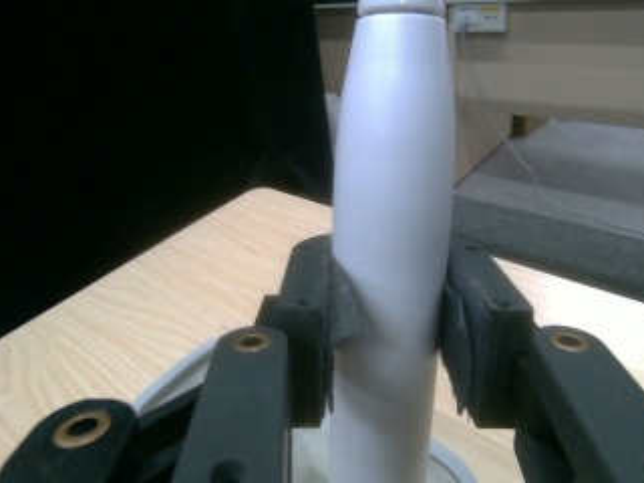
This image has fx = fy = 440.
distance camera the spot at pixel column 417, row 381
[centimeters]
9.2 cm
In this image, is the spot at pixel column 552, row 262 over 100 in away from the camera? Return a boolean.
false
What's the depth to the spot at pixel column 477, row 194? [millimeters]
1707 mm
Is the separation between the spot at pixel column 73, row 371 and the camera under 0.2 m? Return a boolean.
false
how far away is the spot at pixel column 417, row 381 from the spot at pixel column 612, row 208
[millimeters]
1744 mm
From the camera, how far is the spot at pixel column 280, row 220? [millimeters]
532 mm
